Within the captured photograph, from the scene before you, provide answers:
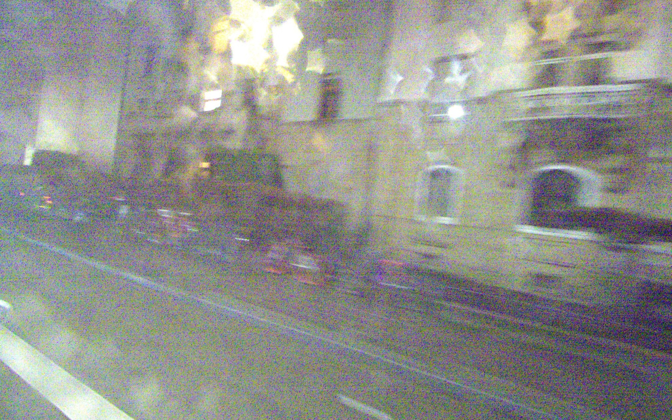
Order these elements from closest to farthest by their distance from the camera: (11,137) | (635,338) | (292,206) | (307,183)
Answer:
(635,338)
(292,206)
(307,183)
(11,137)

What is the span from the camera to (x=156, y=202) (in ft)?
34.9

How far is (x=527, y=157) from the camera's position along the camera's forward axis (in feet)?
33.8

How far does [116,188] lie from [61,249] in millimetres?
6527

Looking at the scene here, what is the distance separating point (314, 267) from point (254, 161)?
14.8 ft

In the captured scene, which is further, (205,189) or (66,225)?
(66,225)

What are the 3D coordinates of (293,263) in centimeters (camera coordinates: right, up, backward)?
(-97, -93, -764)

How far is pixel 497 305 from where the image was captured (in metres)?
6.34

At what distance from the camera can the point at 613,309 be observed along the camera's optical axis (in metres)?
7.31

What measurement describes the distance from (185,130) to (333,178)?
25.7ft

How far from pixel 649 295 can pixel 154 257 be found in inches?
434

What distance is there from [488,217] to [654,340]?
6.55m

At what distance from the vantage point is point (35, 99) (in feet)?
116

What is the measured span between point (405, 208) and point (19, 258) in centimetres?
1056

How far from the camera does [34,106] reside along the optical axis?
35.5 meters

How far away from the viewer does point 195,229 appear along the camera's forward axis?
30.7 feet

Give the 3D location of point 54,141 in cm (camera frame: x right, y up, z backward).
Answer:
(-2650, 699, -3229)

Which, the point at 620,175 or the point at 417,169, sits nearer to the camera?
the point at 620,175

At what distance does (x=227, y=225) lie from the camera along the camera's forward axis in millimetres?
9216

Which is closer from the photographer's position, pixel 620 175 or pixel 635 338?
pixel 635 338

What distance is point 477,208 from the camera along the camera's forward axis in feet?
37.2

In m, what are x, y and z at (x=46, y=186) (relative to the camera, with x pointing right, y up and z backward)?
(-12.73, 1.38, -15.12)

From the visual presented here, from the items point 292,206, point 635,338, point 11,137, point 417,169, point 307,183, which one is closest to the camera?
point 635,338
